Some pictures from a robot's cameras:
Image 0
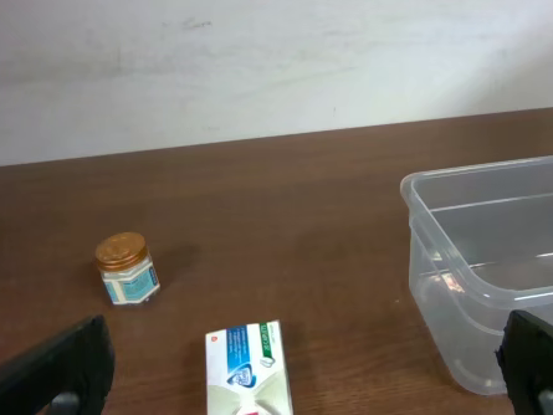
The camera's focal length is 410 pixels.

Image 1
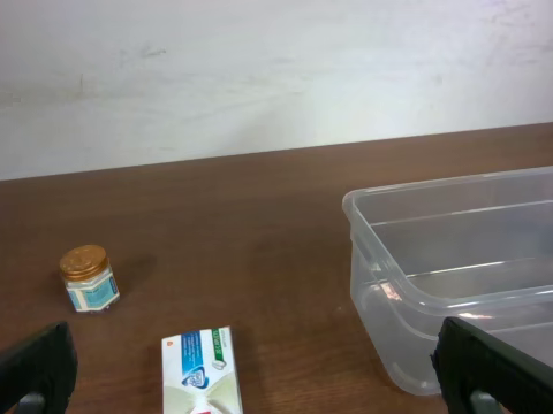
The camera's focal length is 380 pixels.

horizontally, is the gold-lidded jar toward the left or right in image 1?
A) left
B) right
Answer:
A) left
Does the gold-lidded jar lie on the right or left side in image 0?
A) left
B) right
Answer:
A) left
